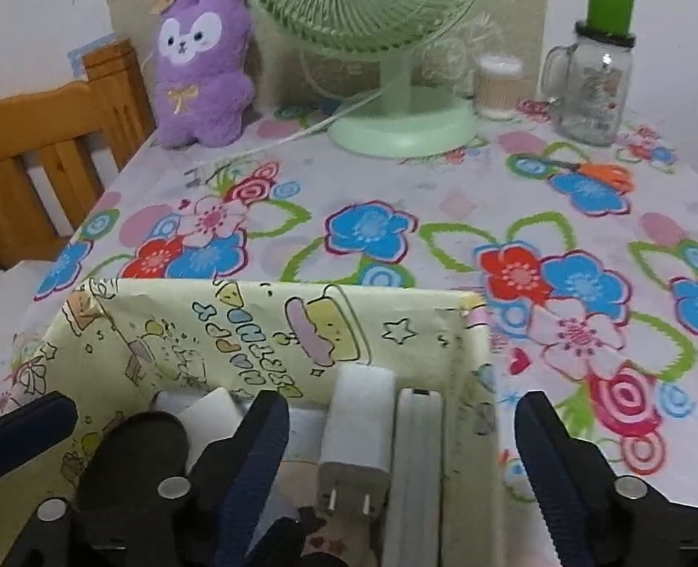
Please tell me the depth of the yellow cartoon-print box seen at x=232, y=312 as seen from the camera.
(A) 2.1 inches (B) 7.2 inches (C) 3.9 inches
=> (B)
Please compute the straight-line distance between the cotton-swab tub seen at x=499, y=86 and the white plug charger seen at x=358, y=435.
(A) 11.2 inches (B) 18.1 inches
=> (B)
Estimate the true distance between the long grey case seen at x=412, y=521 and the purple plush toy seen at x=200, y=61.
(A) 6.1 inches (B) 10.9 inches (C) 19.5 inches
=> (C)
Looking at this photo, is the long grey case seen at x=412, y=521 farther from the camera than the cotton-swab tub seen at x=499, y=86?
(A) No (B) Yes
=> (A)
